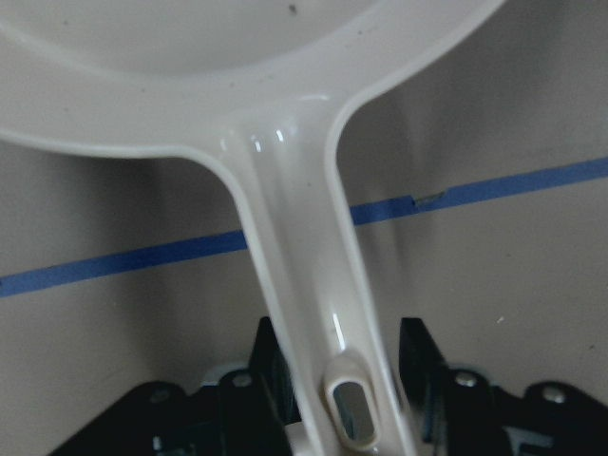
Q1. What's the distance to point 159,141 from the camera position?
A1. 17.2 cm

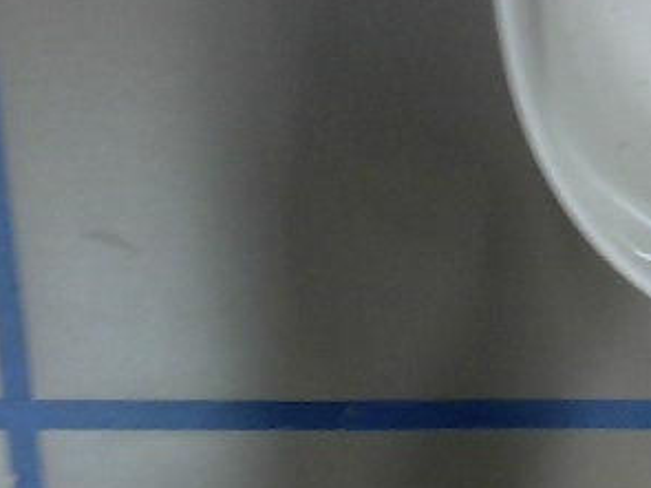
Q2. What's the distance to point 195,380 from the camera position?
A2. 30.9 cm

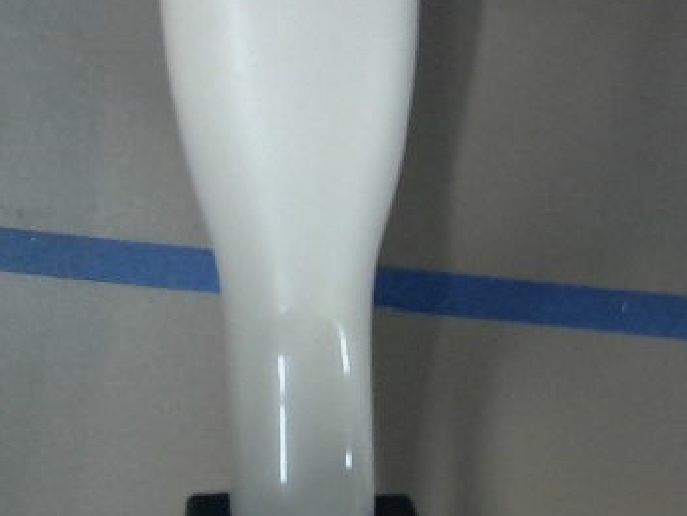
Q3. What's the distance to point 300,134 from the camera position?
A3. 13.0 cm

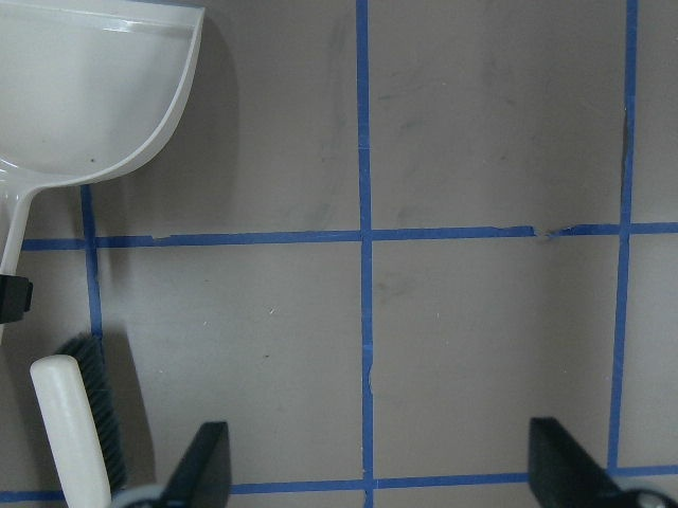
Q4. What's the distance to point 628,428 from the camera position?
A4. 47.7 cm

